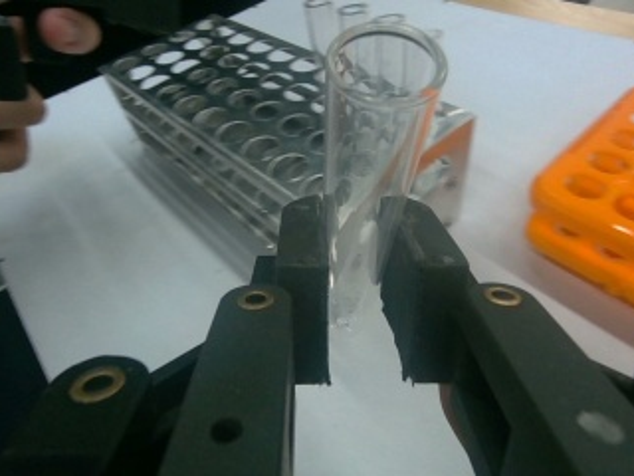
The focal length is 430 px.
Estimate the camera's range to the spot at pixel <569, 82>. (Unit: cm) 33.9 cm
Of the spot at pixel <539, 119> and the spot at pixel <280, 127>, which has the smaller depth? the spot at pixel <280, 127>
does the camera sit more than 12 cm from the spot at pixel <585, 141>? yes
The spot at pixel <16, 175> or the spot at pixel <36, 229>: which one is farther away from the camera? the spot at pixel <16, 175>
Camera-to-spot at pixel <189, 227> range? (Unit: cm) 29.1 cm
